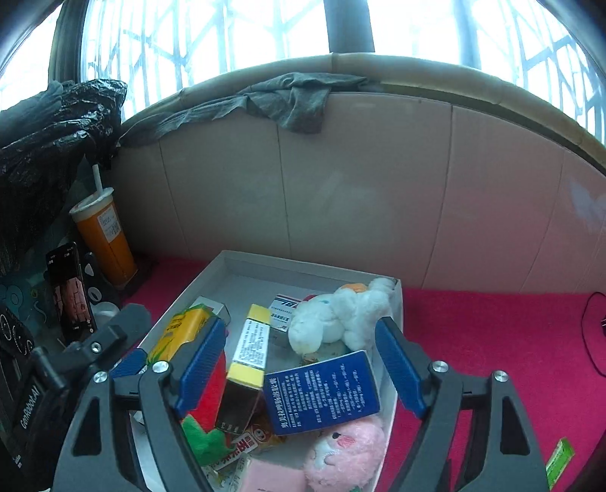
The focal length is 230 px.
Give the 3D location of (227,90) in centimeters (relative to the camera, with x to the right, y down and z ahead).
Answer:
(-9.4, -21.5, 23.4)

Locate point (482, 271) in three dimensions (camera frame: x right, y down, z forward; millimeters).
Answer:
(266, 21, 265)

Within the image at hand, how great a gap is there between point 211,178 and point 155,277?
0.676 ft

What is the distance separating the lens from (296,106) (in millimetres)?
201

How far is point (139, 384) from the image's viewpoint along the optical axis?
0.06 metres

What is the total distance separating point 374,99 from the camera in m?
0.19

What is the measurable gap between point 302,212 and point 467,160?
21.6 cm

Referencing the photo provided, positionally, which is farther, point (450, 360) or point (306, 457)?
point (450, 360)

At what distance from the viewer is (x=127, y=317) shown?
9.3cm

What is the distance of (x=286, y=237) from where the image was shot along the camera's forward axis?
0.32 m

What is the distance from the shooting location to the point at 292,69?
0.684 ft

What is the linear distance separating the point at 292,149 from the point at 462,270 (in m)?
0.28

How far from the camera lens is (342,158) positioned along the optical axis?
24.2 centimetres

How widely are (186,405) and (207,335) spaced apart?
3.7cm

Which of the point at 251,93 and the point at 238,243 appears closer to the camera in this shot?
the point at 251,93

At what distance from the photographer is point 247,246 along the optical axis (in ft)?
1.14

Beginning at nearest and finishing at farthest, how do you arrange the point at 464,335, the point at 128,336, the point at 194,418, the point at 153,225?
the point at 128,336, the point at 194,418, the point at 464,335, the point at 153,225

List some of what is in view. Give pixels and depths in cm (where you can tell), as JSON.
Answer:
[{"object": "white tray", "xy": [398, 302], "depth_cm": 24.2}, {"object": "green bar", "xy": [559, 459]}]
